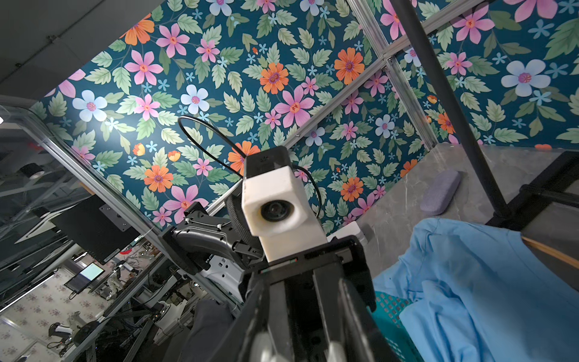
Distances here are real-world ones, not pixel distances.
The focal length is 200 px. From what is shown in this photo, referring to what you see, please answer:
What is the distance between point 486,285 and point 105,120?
970 mm

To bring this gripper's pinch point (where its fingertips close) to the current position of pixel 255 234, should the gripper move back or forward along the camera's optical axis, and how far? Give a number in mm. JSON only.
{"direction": "forward", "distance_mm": 31}

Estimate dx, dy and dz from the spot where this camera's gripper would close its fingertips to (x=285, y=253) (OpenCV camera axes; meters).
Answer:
(-0.010, 0.003, 0.056)

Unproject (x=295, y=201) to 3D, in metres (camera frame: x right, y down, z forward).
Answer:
(-0.002, 0.013, 0.117)

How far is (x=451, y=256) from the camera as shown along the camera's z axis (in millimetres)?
359

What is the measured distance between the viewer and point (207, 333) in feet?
2.516

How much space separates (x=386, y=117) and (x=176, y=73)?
0.760 meters

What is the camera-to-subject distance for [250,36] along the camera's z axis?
0.658 m

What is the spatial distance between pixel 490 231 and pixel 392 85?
62.8 cm

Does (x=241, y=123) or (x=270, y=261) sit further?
(x=241, y=123)

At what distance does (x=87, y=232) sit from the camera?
2.191 feet

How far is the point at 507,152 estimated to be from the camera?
0.584 metres

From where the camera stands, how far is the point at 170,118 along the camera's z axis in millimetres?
647

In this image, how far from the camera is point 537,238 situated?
38.5 cm

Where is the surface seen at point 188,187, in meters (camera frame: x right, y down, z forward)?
(-0.379, 0.034, 0.691)

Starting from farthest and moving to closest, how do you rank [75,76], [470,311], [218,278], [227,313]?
[227,313] → [75,76] → [218,278] → [470,311]

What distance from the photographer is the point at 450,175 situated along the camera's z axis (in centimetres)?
61.0

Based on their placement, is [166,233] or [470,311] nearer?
[470,311]

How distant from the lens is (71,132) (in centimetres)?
59.5

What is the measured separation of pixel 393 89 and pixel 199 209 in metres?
0.794

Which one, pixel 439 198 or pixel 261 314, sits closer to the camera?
pixel 261 314

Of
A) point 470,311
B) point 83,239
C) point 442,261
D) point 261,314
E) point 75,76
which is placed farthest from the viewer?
point 83,239

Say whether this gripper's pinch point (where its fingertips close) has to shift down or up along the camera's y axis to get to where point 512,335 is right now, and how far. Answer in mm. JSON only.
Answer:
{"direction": "down", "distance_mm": 141}

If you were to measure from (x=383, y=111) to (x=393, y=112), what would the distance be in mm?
47

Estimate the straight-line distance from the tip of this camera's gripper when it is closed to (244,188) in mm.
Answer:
61

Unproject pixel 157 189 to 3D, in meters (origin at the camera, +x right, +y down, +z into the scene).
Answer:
(-0.470, 0.040, 0.672)

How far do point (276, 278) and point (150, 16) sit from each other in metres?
0.804
